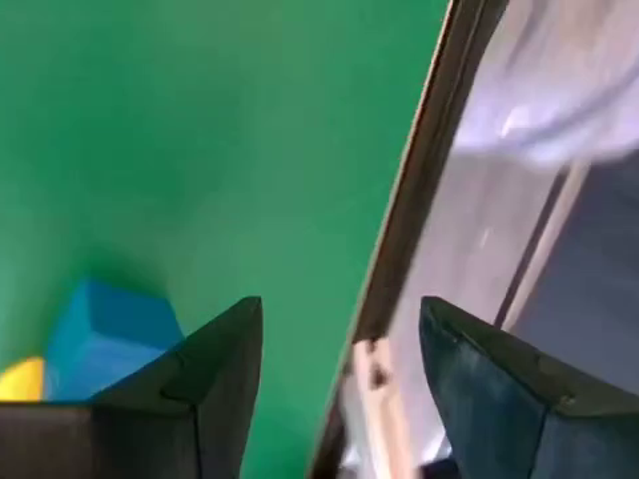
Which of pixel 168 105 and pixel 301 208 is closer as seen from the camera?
pixel 168 105

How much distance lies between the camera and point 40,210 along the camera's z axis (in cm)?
12.0

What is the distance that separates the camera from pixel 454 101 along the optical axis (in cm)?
17.6

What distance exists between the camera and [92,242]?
0.13 m

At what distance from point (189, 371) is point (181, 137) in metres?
0.09

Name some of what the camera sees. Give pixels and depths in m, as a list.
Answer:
- blue cube [107, 338]: 0.116 m

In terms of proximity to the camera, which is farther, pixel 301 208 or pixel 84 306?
pixel 301 208

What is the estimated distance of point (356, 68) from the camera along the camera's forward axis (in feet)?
0.49

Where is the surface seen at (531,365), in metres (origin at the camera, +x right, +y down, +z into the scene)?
(0.035, 0.020, 0.071)

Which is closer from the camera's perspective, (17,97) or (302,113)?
(17,97)

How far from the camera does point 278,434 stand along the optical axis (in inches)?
8.23

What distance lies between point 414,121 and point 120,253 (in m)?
0.12

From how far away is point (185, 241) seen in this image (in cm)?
14.5

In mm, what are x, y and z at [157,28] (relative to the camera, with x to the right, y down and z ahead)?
(-44, -57, 115)

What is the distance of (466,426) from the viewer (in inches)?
3.24

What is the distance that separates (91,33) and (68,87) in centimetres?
1.5

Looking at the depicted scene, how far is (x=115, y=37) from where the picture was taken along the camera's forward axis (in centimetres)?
11.2

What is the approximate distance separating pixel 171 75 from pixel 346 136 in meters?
0.07
